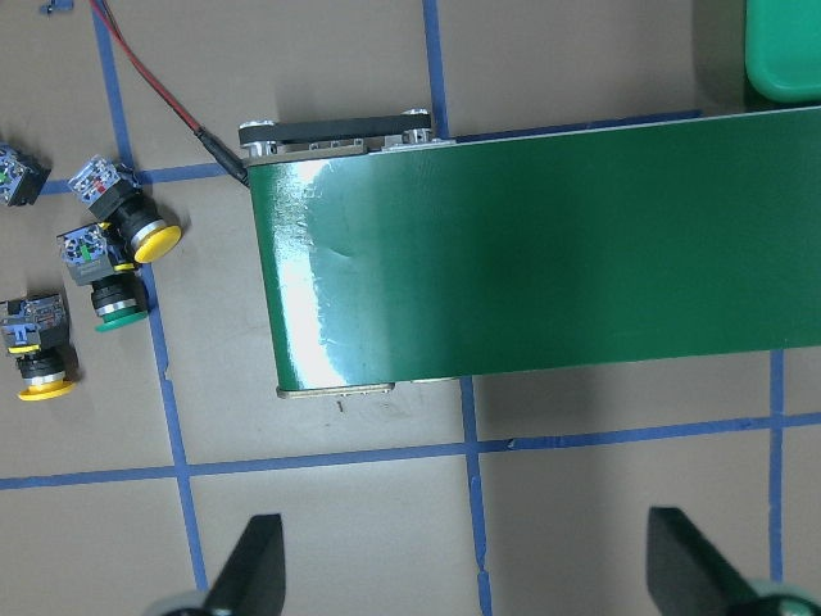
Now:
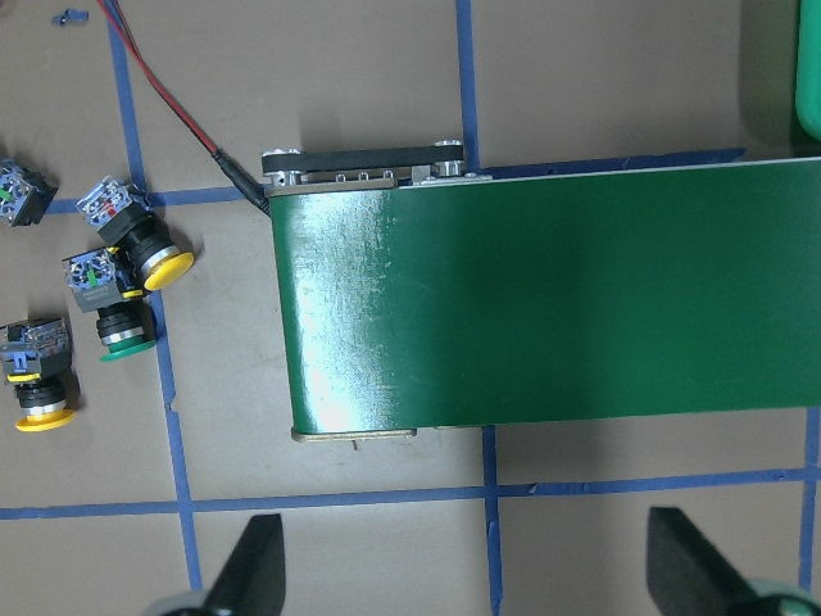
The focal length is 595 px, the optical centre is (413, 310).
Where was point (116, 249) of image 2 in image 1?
[107, 225]
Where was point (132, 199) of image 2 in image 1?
[120, 176]
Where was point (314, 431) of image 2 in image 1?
[299, 388]
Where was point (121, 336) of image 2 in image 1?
[114, 307]
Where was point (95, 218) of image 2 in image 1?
[86, 195]
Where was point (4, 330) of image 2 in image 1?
[4, 305]
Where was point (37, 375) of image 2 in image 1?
[37, 346]
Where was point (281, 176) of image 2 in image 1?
[258, 147]
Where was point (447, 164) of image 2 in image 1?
[415, 132]
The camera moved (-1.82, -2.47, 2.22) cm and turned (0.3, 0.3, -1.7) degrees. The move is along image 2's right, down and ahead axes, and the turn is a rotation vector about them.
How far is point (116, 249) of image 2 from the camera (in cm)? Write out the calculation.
Same point in image 1: (107, 225)
Lens distortion: small
Corrected for the turn = (107, 225) rotated by (-0.3, -0.3, 1.7) degrees = (106, 219)
Parallax in y = 219 - 249 = -30 px
Pixels from centre = 219 - 310 = -91 px
Depth = (focal length * move down - pixels from centre * move ahead) / parallax = (595 * (-2.47) - (-91) * 2.22) / (-30) = (-1469.65 - (-202.02)) / (-30) = -1267.63 / (-30) = 42.3 cm
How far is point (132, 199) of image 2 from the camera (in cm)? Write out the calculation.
Same point in image 1: (120, 176)
Lens distortion: small
Corrected for the turn = (120, 176) rotated by (-0.3, -0.3, 1.7) degrees = (121, 170)
Parallax in y = 170 - 199 = -29 px
Pixels from centre = 170 - 310 = -140 px
Depth = (focal length * move down - pixels from centre * move ahead) / parallax = (595 * (-2.47) - (-140) * 2.22) / (-29) = (-1469.65 - (-310.8)) / (-29) = -1158.85 / (-29) = 40.0 cm
